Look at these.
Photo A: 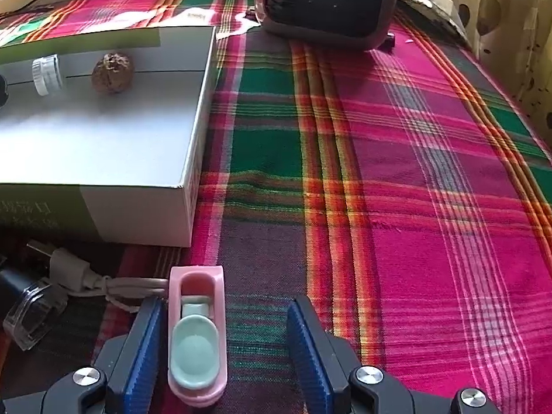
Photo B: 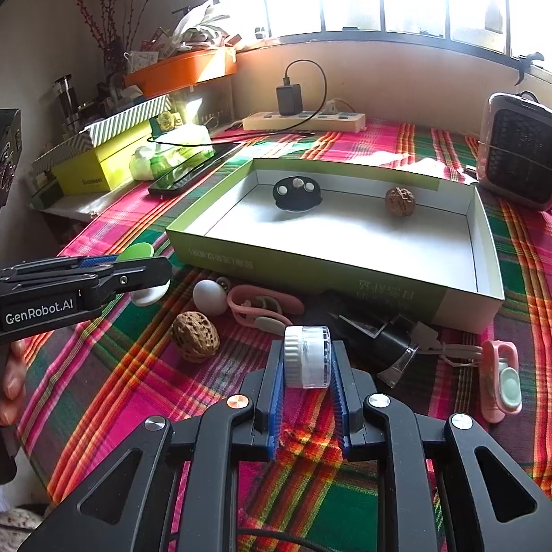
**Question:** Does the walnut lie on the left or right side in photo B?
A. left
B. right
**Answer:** B.

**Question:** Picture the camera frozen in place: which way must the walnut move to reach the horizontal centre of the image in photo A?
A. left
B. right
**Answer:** B.

